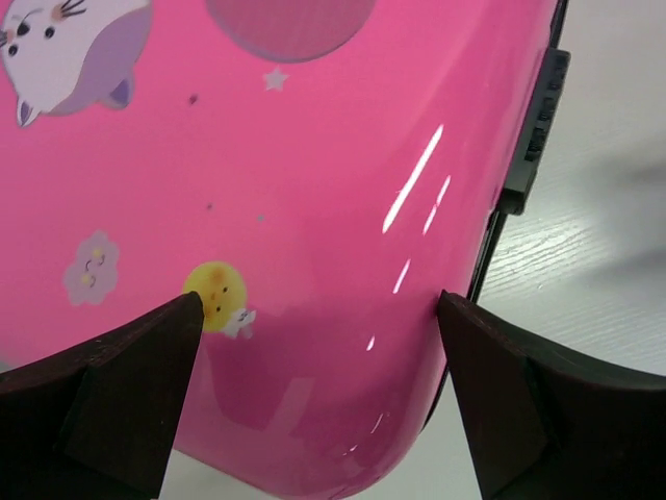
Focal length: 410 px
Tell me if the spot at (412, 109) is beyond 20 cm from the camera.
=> No
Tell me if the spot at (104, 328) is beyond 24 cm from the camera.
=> No
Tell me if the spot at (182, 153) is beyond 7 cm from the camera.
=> Yes
